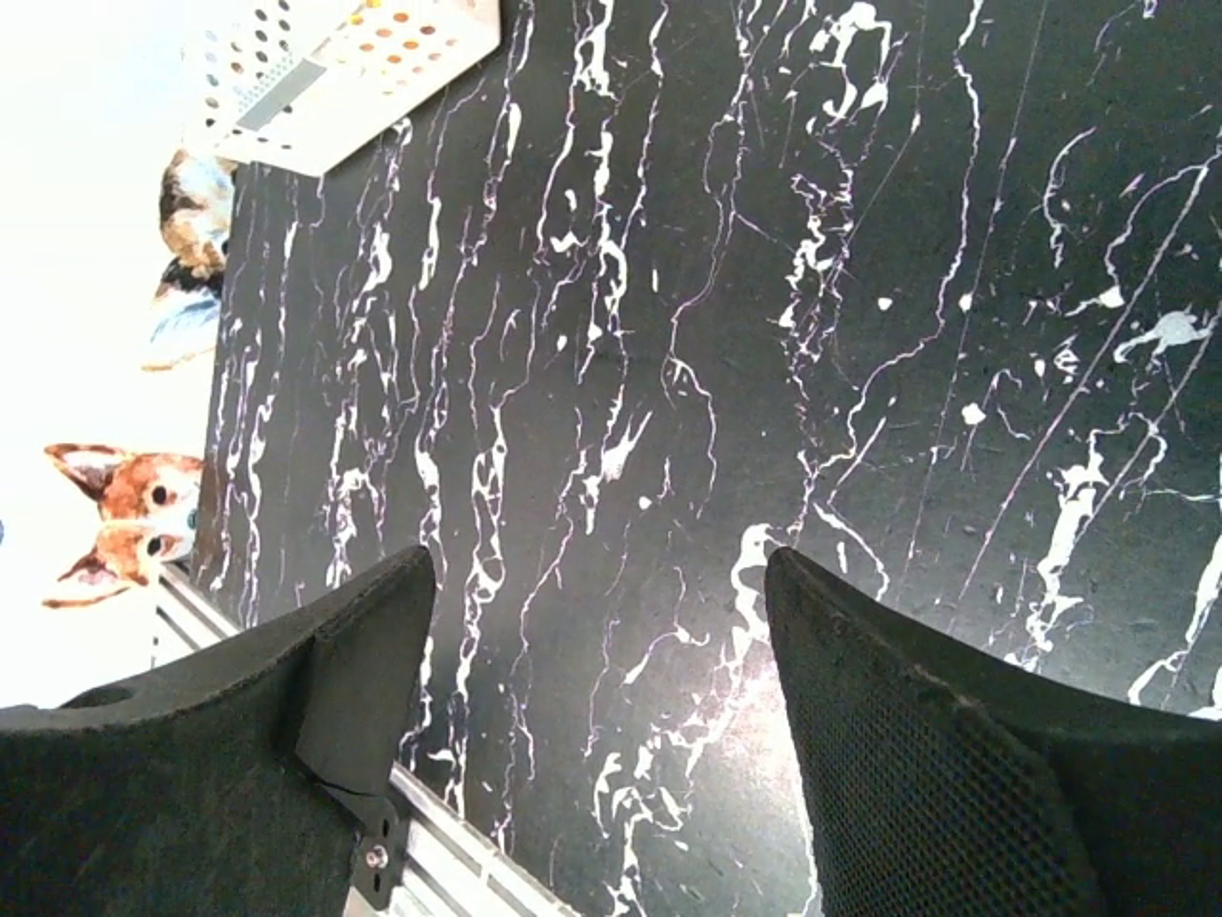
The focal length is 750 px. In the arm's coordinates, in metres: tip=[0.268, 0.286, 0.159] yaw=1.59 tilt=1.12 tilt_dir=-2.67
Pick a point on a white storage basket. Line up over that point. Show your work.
White storage basket: at (302, 77)
Going straight down, the gripper lands at: (885, 550)
Error right in the image ≈ -0.257 m
Error up in the image ≈ 0.232 m
Image right, in the arm's axes = (cos(yaw), sin(yaw)) = (cos(1.59), sin(1.59)) = (-0.019, 1.000)
Image up, in the arm's axes = (-sin(yaw), cos(yaw)) = (-1.000, -0.019)
Move = error right * image right + error up * image up = -0.257 * (-0.019, 1.000) + 0.232 * (-1.000, -0.019) = (-0.227, -0.261) m
Goal = tip + move = (0.268, 0.286) + (-0.227, -0.261) = (0.041, 0.025) m
Distance to move = sqrt((-0.227)^2 + (-0.261)^2) = 0.346 m
Lined up already (within 0.02 m)? 0.346 >= 0.02, so no
